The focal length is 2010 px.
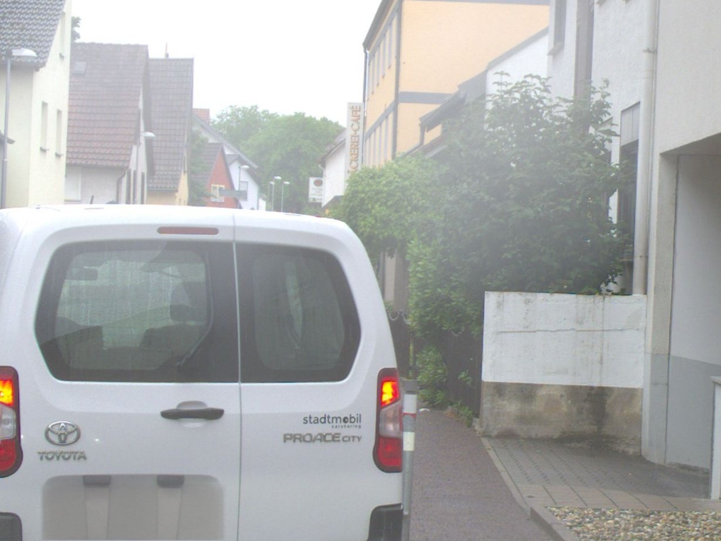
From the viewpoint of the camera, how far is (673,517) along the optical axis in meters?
12.6

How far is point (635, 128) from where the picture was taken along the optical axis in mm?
21624

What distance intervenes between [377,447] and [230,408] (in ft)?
1.99

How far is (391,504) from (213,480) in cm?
73

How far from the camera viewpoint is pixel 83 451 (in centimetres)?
739

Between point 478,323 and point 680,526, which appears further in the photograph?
point 478,323

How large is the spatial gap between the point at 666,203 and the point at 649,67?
7.84 feet

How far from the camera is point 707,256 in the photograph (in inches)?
721

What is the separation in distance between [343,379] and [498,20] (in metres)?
46.1

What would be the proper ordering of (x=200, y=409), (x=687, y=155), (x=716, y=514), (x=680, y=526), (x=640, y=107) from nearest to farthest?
(x=200, y=409), (x=680, y=526), (x=716, y=514), (x=687, y=155), (x=640, y=107)

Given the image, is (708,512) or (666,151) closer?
(708,512)

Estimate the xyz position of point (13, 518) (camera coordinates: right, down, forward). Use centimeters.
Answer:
(-127, 90, 736)

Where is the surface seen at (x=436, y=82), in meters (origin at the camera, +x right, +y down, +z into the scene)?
(2.02, -4.94, 53.23)

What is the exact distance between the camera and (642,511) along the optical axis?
43.9 ft

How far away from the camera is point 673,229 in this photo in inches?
720

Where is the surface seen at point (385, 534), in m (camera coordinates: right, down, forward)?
(0.09, 1.01, 7.73)

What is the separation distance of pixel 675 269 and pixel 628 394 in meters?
1.27

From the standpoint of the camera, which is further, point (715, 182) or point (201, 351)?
point (715, 182)

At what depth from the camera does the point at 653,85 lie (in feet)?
66.0

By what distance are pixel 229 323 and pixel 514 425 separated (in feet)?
36.9

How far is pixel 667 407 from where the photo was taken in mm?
18319

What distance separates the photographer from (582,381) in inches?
734

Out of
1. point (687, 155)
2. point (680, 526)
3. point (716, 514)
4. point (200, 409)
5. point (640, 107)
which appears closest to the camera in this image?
point (200, 409)
